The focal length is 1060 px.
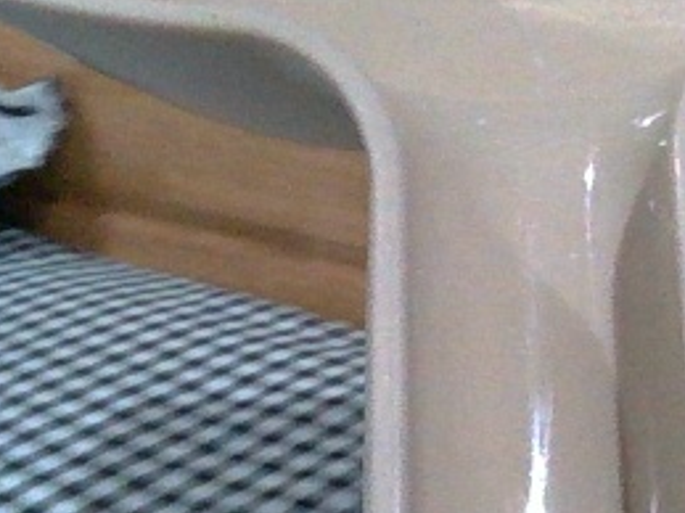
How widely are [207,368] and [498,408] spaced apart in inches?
22.43

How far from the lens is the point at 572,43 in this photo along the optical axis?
16.6 cm

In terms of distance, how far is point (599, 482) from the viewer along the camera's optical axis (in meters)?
0.091

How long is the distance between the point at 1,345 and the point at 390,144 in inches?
25.74

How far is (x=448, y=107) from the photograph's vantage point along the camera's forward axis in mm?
112

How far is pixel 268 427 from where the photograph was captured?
574 millimetres

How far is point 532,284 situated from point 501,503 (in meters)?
0.023

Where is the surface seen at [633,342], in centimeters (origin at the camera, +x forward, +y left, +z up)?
(9.3, -2.6, -0.8)

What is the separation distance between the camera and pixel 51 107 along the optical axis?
0.884 m

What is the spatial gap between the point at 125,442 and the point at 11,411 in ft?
0.278

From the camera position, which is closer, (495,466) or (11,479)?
(495,466)

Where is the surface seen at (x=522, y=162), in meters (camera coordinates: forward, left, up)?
(0.109, -0.019, 0.010)

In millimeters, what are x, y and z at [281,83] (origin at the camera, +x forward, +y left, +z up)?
(110, 6, 17)

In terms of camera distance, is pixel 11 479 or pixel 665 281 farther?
pixel 11 479

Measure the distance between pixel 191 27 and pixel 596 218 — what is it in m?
0.043

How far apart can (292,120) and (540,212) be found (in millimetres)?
31

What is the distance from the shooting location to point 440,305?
0.098 metres

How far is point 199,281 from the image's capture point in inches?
32.55

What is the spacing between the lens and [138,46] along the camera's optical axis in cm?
11.0

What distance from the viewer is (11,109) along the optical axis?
89.1cm
